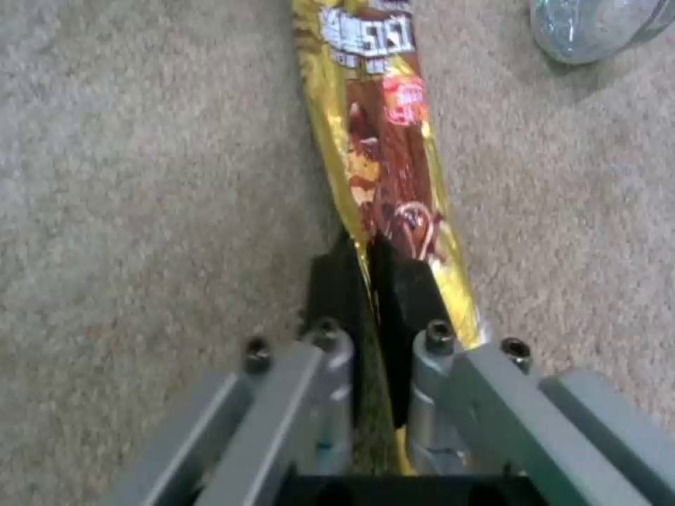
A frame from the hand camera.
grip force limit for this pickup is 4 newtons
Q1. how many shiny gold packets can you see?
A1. there's one shiny gold packet.

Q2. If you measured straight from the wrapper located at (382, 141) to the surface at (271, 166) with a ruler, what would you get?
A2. 47 millimeters

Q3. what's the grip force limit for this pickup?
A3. the grip force limit is 4 newtons.

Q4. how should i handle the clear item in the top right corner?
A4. gently, so it doesn't get crushed

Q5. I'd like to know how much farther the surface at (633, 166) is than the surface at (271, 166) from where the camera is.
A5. 68 millimeters

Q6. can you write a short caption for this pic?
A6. a robot gripper closes on a gold and brown snack wrapper lying on carpet.

